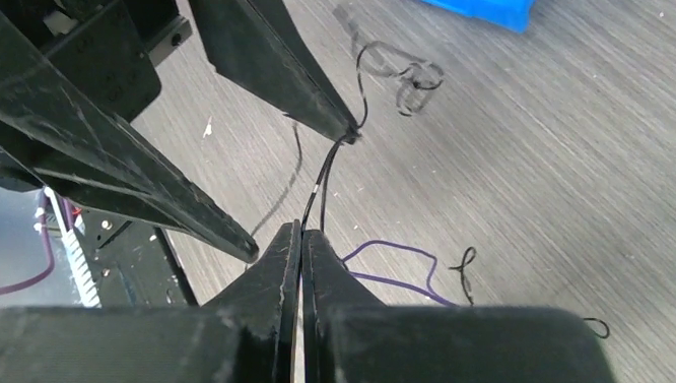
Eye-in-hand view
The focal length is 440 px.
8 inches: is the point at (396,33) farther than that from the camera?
yes
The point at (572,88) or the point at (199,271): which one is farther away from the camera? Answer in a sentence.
Of the pair the point at (572,88) and the point at (199,271), the one farther out is the point at (199,271).
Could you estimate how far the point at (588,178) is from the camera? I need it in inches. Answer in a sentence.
The point at (588,178) appears at a camera distance of 12.2 inches.
